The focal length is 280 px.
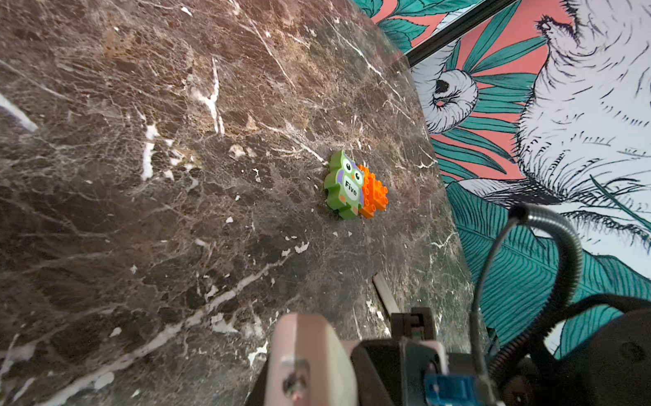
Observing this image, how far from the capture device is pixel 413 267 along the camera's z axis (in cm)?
44.7

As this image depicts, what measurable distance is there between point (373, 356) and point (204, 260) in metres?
0.13

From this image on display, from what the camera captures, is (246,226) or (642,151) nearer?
(246,226)

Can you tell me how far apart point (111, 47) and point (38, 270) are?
0.14 m

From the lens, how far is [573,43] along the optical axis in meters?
0.63

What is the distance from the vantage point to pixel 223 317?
190 millimetres

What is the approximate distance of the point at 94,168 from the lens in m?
0.15

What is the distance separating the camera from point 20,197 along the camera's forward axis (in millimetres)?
129

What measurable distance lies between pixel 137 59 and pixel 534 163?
775mm

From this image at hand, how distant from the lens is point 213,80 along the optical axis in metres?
0.24

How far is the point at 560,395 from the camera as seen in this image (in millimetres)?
135

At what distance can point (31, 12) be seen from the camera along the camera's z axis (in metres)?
0.15

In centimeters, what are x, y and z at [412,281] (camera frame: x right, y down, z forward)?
(13.2, 11.3, 43.0)

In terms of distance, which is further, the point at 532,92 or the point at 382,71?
the point at 532,92

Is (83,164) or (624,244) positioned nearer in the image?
(83,164)

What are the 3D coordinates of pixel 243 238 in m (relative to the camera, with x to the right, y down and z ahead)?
(-0.066, 0.027, 0.220)

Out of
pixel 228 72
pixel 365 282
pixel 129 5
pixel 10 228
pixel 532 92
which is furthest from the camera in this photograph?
pixel 532 92

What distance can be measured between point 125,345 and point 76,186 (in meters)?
0.09

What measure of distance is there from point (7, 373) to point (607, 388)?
0.24 metres

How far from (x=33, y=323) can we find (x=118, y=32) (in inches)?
6.86

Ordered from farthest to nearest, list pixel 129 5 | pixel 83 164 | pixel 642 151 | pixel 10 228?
pixel 642 151, pixel 129 5, pixel 83 164, pixel 10 228

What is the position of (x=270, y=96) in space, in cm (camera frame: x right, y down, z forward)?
(-5.9, -10.6, 29.2)

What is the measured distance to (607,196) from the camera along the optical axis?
0.58 m
